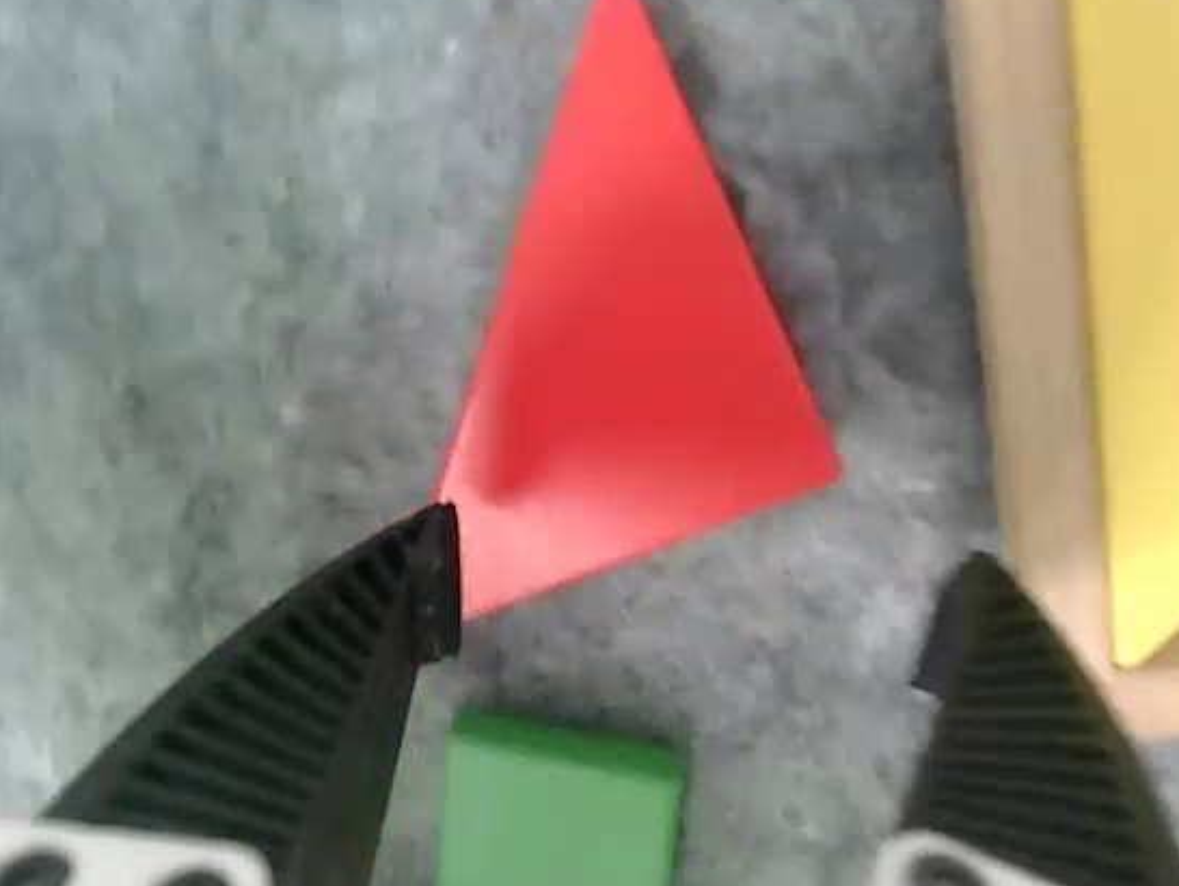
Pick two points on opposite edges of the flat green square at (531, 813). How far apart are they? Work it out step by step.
Actual span ≈ 3.5 cm
Opposite edges: (444, 805), (678, 829)
Span in pixels = sqrt((678 - 444)^2 + (829 - 805)^2) = 235 px
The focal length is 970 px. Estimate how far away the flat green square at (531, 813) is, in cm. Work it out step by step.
Depth = focal length * actual span / span in pixels = 970 * 3.5 / 235 = 14.4 cm
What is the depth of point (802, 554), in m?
0.133
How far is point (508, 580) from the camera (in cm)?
14.1
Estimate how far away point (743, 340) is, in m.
0.124
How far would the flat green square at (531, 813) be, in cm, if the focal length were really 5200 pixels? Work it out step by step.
Depth = focal length * actual span / span in pixels = 5200 * 3.5 / 235 = 77.4 cm
